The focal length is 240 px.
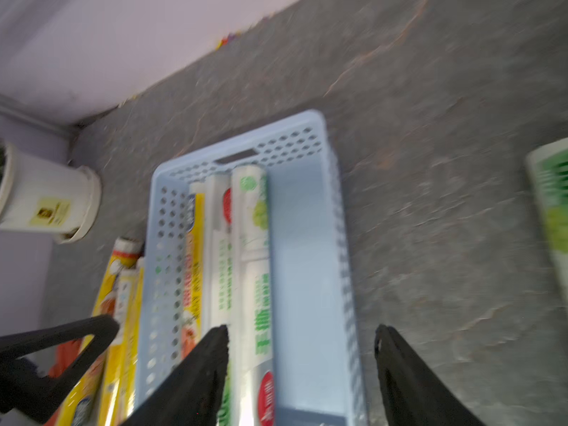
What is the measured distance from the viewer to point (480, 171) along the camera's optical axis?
0.231m

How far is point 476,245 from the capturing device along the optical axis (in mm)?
222

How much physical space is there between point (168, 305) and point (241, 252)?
130 millimetres

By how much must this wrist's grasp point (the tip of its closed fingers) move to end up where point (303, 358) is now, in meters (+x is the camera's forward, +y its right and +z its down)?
(0.185, 0.017, 0.109)

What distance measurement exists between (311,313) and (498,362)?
0.177m

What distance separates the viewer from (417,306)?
0.777ft

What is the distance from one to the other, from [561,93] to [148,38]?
0.617 m

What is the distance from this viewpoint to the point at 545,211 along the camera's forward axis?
186 millimetres

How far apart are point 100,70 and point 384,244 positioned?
66.0cm

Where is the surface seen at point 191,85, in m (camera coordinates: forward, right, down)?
(0.474, -0.178, -0.232)

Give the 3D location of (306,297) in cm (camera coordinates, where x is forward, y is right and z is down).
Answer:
(29.1, 2.9, 9.6)

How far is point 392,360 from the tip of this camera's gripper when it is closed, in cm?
3.5

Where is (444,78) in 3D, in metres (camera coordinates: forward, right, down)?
(0.262, 0.186, -0.145)

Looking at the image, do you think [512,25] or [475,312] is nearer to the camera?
[475,312]

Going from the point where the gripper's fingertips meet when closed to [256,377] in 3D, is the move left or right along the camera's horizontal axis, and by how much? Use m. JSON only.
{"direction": "left", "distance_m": 0.035}

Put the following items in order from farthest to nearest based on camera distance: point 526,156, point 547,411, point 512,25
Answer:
point 512,25
point 526,156
point 547,411

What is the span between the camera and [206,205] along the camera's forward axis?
338mm

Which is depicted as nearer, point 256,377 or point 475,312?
point 475,312

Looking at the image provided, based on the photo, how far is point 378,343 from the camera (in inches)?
3.63

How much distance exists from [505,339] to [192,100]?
0.549 meters

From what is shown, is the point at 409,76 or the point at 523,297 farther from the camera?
the point at 409,76

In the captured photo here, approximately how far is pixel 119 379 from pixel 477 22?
2.099 ft

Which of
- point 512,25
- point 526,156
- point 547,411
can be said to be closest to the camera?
point 547,411

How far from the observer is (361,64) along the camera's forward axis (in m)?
0.314

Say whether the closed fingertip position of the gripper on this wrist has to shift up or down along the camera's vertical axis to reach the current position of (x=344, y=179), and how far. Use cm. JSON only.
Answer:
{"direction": "up", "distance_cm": 8.9}

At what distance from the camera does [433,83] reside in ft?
0.875

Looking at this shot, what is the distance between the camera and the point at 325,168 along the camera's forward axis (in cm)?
22.7
